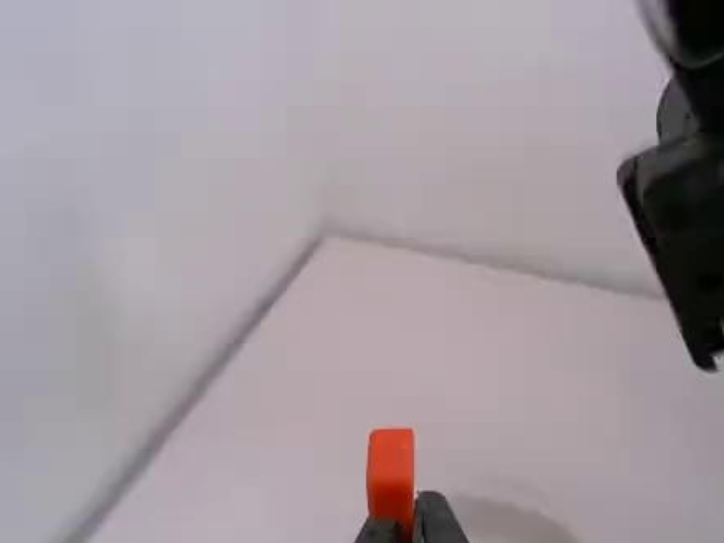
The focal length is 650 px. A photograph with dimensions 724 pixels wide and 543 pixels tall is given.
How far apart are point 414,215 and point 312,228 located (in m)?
0.162

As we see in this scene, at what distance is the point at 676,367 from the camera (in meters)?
0.796

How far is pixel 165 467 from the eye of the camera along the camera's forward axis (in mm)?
598

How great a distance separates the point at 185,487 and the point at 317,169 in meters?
0.557

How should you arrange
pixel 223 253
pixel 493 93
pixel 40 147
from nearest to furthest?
pixel 40 147 < pixel 223 253 < pixel 493 93

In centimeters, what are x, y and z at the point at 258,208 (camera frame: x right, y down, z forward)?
(-12.6, -7.6, 80.4)

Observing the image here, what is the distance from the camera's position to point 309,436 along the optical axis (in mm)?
645

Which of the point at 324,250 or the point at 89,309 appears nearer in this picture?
the point at 89,309

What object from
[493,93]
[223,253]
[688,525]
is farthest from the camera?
[493,93]

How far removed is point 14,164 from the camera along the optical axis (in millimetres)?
421

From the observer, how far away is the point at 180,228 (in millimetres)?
630

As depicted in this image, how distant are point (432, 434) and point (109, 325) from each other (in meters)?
0.327

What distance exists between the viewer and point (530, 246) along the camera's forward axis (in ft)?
3.232

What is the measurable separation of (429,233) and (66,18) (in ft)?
2.190

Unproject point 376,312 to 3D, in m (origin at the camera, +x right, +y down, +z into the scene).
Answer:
(0.021, 0.056, 0.863)

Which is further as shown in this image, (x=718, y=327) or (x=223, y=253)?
(x=223, y=253)

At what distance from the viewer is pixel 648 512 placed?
58.0 cm

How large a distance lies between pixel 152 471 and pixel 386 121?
59.9 centimetres

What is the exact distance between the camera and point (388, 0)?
0.892 m

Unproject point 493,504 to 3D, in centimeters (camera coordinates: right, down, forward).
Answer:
(11.8, 20.7, 55.9)

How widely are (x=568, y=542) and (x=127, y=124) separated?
0.501m

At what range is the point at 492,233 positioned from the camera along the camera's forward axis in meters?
0.996

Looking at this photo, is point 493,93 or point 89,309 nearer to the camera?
point 89,309
